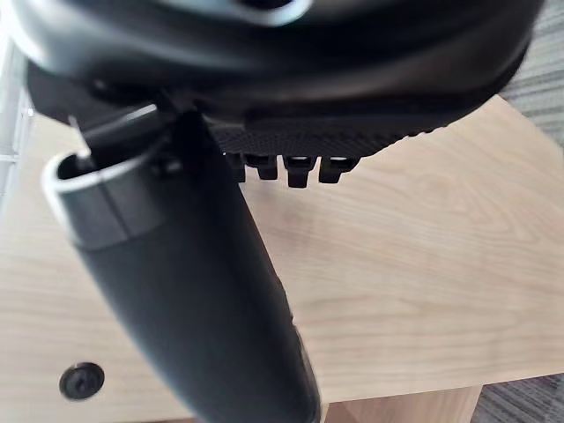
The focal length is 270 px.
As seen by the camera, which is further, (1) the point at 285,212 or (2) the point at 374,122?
(1) the point at 285,212

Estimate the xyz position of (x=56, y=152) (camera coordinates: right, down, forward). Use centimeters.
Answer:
(-15.9, -4.2, 18.1)

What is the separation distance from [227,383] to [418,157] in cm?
31.3

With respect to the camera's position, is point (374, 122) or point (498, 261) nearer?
point (374, 122)

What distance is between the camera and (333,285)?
0.26m

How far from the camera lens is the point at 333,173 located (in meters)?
0.16

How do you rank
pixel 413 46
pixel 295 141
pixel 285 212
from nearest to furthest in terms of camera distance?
pixel 413 46
pixel 295 141
pixel 285 212

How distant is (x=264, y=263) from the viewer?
0.220 feet

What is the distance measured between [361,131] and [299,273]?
0.20 metres

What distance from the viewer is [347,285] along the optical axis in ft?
0.88

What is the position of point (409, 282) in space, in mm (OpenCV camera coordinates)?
(137, 77, 300)

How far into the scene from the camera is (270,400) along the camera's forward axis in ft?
0.22

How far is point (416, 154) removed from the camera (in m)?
0.30

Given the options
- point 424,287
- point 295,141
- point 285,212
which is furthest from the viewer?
point 424,287

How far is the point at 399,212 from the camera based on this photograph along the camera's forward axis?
0.30m

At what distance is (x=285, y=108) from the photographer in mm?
55

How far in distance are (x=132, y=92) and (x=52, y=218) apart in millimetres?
185

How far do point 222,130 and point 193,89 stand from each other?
1.3 centimetres

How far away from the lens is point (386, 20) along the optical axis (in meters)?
0.04

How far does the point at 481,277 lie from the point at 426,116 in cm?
38.5

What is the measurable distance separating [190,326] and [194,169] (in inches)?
1.24

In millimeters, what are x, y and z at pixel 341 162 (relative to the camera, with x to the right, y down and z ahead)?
(30, -29, 149)

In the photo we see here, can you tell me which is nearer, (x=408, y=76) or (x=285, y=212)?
(x=408, y=76)
